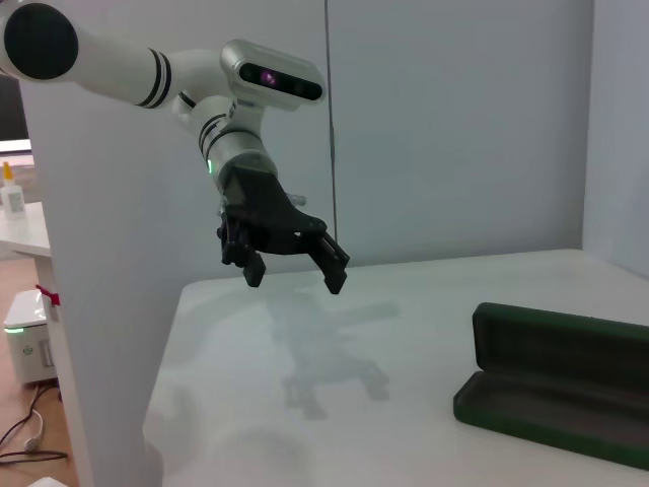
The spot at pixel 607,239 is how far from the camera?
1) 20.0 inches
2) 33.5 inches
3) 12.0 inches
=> 2) 33.5 inches
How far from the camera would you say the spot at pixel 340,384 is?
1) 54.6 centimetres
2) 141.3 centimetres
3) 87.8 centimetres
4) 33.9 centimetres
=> 1) 54.6 centimetres
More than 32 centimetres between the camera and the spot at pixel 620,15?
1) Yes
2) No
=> 1) Yes
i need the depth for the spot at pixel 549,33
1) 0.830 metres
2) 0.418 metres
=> 1) 0.830 metres
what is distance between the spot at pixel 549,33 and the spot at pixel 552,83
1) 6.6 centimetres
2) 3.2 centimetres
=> 1) 6.6 centimetres
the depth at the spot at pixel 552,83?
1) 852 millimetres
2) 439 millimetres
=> 1) 852 millimetres
